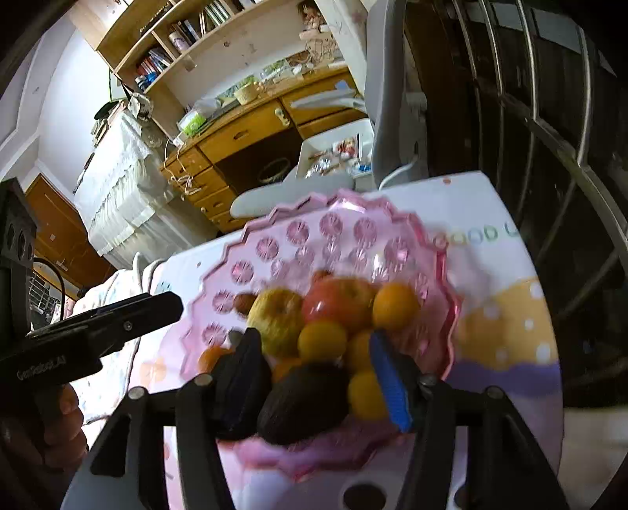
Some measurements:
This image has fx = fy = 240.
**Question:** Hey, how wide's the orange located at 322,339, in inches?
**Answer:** 1.4 inches

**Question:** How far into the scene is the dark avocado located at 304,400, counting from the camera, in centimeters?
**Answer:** 14.1 centimeters

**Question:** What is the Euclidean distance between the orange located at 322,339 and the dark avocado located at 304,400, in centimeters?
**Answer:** 4.3 centimeters

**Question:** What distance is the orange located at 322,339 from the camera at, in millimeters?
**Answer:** 158 millimeters

